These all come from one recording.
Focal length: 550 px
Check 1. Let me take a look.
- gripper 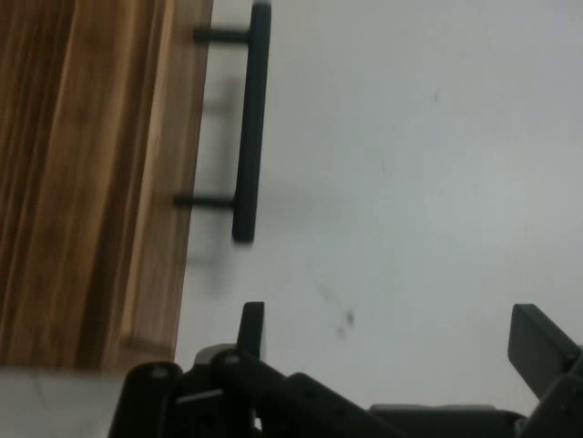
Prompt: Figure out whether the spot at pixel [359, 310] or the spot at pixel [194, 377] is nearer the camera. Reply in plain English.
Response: Measured from the camera, the closer of the spot at pixel [194, 377] and the spot at pixel [359, 310] is the spot at pixel [194, 377].

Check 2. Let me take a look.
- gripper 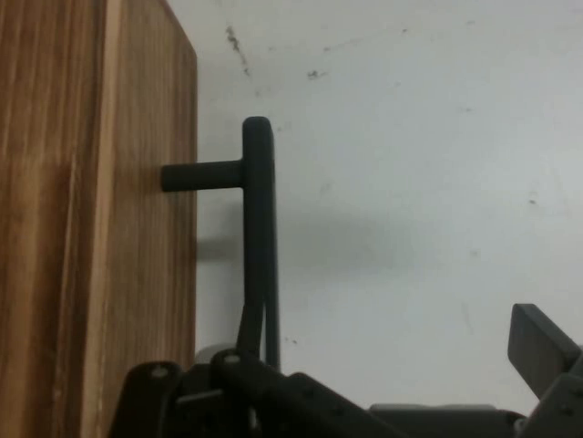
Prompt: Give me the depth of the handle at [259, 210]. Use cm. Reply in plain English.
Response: In this image, the depth of the handle at [259, 210] is roughly 25.4 centimetres.

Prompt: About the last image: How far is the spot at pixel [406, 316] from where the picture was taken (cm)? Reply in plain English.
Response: Looking through the camera, the spot at pixel [406, 316] is about 30.3 centimetres away.

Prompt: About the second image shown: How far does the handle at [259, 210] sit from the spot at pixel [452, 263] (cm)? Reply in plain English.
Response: The distance separating the spot at pixel [452, 263] and the handle at [259, 210] is roughly 12.0 centimetres.

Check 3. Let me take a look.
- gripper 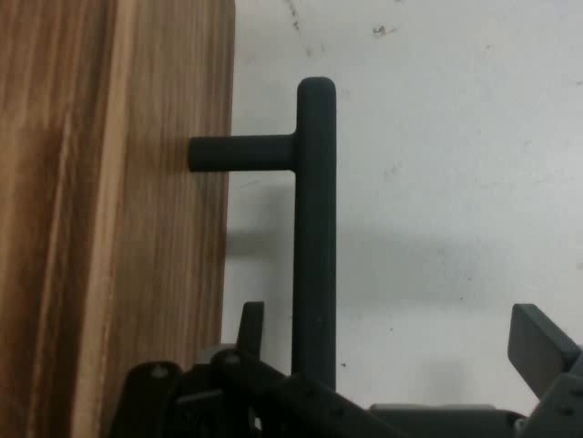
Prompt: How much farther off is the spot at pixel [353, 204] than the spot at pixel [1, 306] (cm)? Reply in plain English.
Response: The spot at pixel [353, 204] sits deeper in the scene than the spot at pixel [1, 306], by 13.6 centimetres.

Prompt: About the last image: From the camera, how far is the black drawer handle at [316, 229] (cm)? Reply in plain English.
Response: In camera coordinates, the black drawer handle at [316, 229] has a depth of 18.8 centimetres.

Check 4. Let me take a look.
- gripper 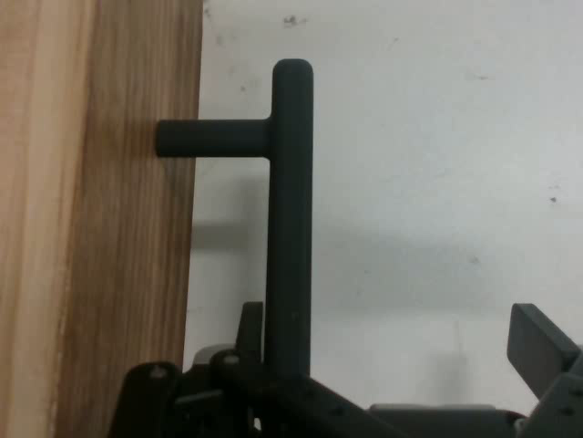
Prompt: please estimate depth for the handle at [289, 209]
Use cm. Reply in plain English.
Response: Relative to the camera, the handle at [289, 209] sits at a depth of 15.8 centimetres.

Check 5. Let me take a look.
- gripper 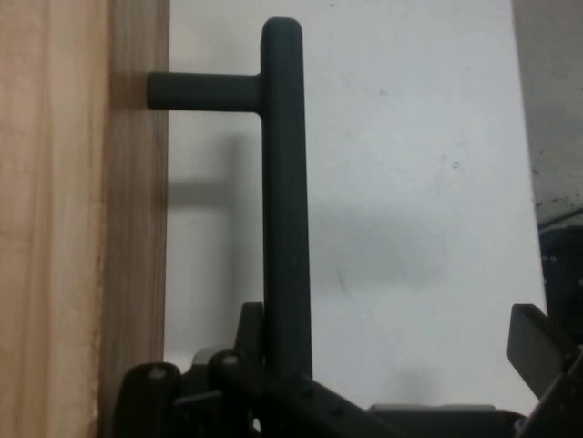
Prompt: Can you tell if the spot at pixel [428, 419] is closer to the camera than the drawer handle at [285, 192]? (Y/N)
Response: Y

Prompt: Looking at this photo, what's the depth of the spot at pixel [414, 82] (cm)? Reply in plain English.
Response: From the viewpoint of this photo, the spot at pixel [414, 82] is 28.2 centimetres away.

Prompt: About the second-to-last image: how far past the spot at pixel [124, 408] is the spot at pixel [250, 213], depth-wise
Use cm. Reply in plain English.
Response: Along the optical axis, the spot at pixel [250, 213] lies beyond the spot at pixel [124, 408] by 15.1 centimetres.

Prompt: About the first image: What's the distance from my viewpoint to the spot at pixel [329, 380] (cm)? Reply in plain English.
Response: From the lens, the spot at pixel [329, 380] is about 39.9 centimetres away.

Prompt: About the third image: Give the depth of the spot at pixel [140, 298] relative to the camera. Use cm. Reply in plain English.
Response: The distance between the lens and the spot at pixel [140, 298] is 15.9 centimetres.

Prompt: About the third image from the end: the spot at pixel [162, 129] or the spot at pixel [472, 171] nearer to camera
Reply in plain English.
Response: From the camera's viewpoint, the closer of the spot at pixel [162, 129] and the spot at pixel [472, 171] is the spot at pixel [162, 129].

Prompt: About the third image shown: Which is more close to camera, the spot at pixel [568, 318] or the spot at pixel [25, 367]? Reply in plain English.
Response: Depth-wise, of the spot at pixel [568, 318] and the spot at pixel [25, 367], the nearer is the spot at pixel [25, 367].

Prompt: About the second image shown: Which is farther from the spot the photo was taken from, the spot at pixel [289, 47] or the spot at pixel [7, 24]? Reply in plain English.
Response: Depth comparison of the spot at pixel [289, 47] and the spot at pixel [7, 24]: the farther is the spot at pixel [289, 47].

